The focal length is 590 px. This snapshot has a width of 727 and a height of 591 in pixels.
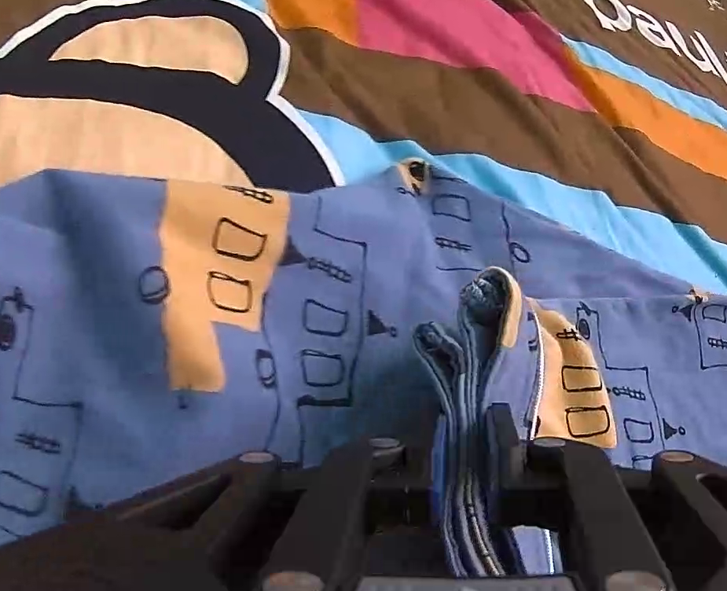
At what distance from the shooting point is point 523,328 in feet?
0.52

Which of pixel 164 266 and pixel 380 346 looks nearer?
pixel 164 266

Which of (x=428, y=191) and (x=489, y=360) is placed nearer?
(x=489, y=360)

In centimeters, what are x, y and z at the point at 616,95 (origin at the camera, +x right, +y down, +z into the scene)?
(16.2, -13.2, 34.3)

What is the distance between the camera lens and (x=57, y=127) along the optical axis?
0.18 m

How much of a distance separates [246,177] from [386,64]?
0.368 ft

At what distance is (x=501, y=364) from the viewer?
0.472 ft

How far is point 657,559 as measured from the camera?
2.33 inches

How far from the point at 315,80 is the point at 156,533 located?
0.22 meters

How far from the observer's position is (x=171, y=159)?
199 millimetres

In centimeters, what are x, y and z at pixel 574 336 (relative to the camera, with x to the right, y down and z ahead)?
(7.4, 1.5, 19.6)

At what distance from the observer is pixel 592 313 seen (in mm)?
214

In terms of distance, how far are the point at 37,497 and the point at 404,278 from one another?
0.14 meters

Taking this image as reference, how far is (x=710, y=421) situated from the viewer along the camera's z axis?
0.21 metres

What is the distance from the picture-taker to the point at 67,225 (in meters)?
0.14

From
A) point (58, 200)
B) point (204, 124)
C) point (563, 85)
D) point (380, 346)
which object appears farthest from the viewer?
point (563, 85)

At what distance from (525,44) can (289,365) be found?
0.880 feet

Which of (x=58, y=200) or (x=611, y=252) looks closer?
(x=58, y=200)

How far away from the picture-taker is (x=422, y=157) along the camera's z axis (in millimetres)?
252

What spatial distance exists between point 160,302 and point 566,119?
25.4 centimetres

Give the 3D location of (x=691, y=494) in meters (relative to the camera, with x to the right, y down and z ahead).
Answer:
(0.046, 0.030, 0.072)

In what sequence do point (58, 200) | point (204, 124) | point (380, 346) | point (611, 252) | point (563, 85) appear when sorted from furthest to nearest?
point (563, 85)
point (611, 252)
point (204, 124)
point (380, 346)
point (58, 200)

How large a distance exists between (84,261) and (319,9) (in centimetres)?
20.3
